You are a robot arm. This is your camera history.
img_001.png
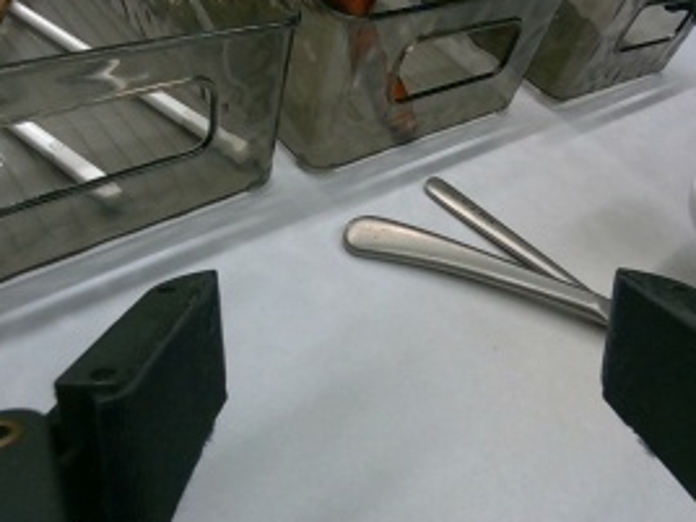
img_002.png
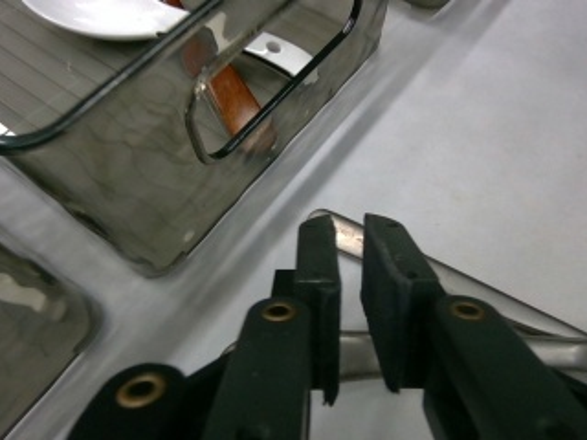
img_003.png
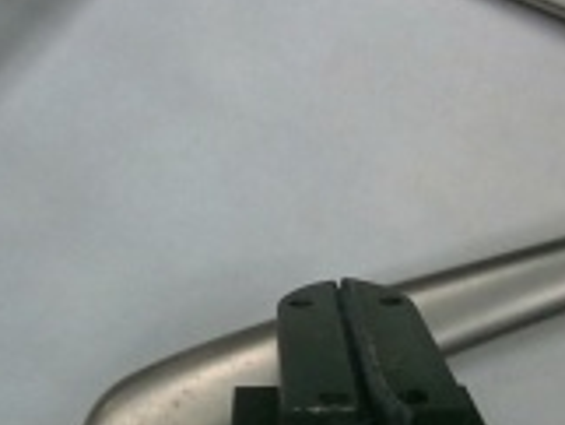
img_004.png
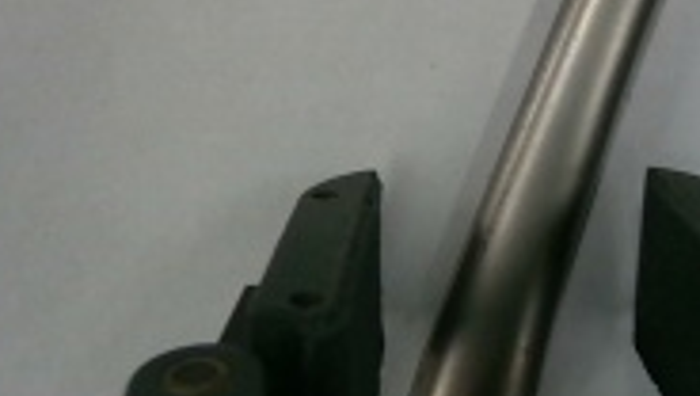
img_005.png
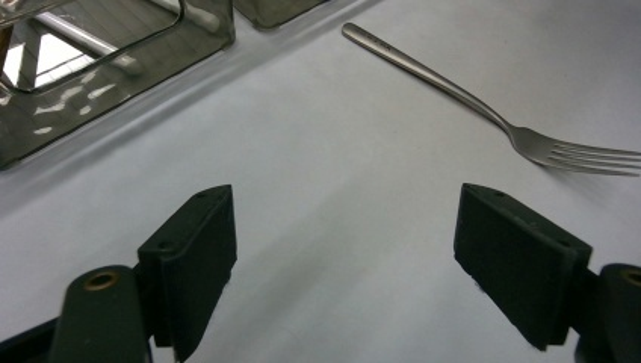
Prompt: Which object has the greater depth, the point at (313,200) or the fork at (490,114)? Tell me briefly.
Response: The fork at (490,114), I'd say.

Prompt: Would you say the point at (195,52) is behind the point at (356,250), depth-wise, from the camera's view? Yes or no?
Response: Yes

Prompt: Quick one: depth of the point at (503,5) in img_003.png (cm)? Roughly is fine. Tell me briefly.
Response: Depth: 14 cm.

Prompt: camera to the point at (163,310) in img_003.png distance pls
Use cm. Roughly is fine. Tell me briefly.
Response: 12 cm from the camera.

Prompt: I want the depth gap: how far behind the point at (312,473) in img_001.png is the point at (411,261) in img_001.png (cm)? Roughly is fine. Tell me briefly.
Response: 6 cm behind.

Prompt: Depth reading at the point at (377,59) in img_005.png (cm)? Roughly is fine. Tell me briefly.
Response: 22 cm, roughly.

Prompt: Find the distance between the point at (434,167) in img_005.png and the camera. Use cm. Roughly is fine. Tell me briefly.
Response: Depth: 19 cm.

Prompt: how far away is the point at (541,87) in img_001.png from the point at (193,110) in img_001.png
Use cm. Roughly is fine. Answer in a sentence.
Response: The distance is about 21 cm.

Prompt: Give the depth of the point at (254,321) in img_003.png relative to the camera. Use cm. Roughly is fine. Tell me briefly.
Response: Roughly 12 cm from the viewpoint.

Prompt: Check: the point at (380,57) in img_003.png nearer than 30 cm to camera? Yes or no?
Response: Yes

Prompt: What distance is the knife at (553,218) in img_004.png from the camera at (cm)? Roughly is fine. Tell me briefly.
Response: About 11 cm.

